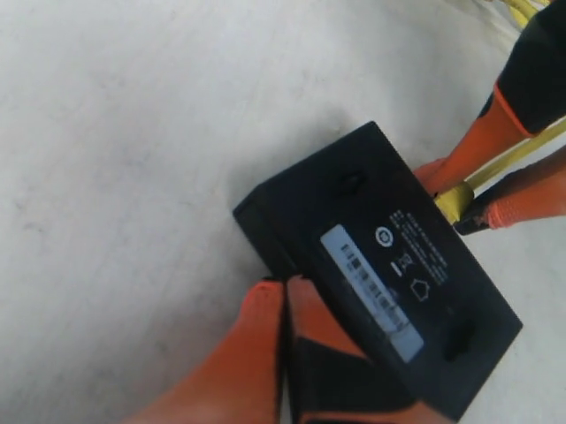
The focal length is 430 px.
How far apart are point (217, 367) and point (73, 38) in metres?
0.109

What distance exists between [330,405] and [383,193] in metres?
0.078

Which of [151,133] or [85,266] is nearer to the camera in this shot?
[85,266]

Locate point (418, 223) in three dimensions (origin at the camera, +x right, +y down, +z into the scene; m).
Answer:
(0.042, 0.010, 0.132)

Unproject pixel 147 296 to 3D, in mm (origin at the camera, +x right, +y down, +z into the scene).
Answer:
(-34, 27, 112)

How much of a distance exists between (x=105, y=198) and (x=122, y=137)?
0.78 inches

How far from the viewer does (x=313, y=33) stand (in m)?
0.183

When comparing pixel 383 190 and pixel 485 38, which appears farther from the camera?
pixel 485 38

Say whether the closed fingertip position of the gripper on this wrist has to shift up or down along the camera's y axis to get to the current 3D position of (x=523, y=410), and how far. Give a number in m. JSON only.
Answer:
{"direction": "down", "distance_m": 0.044}

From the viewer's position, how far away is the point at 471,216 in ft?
0.503

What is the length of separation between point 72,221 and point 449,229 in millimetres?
109

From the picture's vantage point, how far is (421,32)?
8.66 inches

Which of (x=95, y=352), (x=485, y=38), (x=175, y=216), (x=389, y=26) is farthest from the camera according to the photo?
(x=485, y=38)

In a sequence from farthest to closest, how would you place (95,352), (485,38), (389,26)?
1. (485,38)
2. (389,26)
3. (95,352)

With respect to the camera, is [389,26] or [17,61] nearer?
[17,61]

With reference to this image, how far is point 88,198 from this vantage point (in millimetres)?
115

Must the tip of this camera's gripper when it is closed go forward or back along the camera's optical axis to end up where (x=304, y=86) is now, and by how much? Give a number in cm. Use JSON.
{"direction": "forward", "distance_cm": 4.8}

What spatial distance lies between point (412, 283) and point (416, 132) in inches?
3.37

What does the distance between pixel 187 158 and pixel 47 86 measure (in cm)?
4.3

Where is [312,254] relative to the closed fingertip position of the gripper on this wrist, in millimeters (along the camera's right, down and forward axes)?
(6, -16, -8)

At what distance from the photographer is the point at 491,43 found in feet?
0.812

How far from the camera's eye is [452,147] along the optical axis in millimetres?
194

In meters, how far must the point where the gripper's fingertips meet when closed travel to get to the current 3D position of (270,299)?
0.021

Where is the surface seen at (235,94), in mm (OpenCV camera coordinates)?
(-16, -34, 151)

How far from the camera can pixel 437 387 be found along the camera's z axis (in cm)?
11.2

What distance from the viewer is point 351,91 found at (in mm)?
179

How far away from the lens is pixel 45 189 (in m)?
0.112
